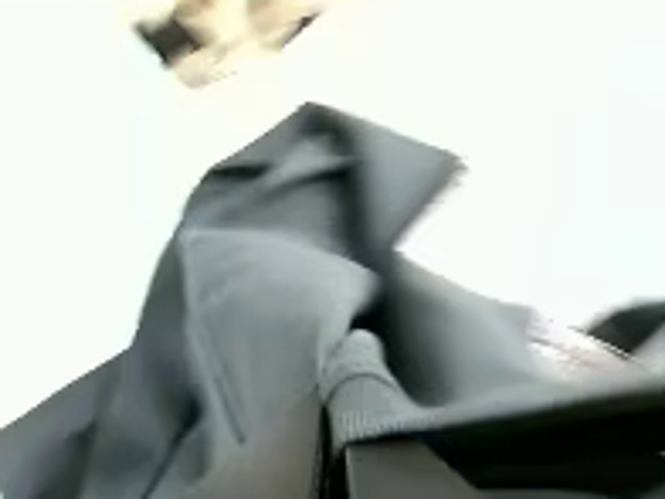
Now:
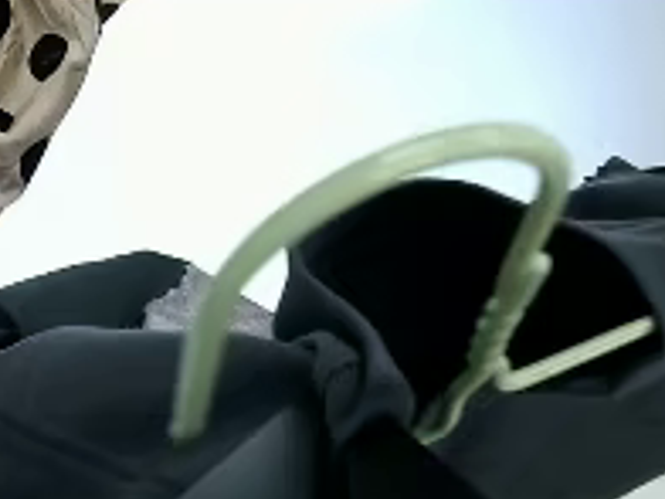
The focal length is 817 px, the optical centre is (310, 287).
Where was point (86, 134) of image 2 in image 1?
[316, 43]
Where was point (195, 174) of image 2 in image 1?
[403, 130]
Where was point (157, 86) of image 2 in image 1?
[398, 28]
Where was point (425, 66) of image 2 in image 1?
[640, 121]
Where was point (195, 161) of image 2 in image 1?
[408, 117]
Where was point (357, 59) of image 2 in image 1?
[584, 87]
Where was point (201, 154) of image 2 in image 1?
[416, 113]
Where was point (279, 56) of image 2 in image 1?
[517, 51]
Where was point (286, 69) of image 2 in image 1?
[519, 67]
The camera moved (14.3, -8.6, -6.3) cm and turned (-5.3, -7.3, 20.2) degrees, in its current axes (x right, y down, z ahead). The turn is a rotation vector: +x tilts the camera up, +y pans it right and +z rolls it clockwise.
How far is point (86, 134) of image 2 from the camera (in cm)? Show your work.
In image 1: (316, 43)
Lens distortion: small
Without the rotation = (316, 43) rotated by (5.3, 7.3, -20.2) degrees = (319, -46)
Parallax in x = 319 − 86 = 233 px
Pixels from centre = 319 − 310 = 9 px
Depth = (focal length × move right − pixels from centre × move ahead) / parallax = (817 × 14.3 − 9 × (-6.3)) / 233 = (11683.1 − (-56.7)) / 233 = 11739.8 / 233 = 50.4 cm
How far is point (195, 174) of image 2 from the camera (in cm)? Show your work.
In image 1: (403, 130)
Lens distortion: small
Without the rotation = (403, 130) rotated by (5.3, 7.3, -20.2) degrees = (435, 5)
Parallax in x = 435 − 195 = 240 px
Pixels from centre = 435 − 310 = 125 px
Depth = (focal length × move right − pixels from centre × move ahead) / parallax = (817 × 14.3 − 125 × (-6.3)) / 240 = (11683.1 − (-787.5)) / 240 = 12470.6 / 240 = 52.0 cm
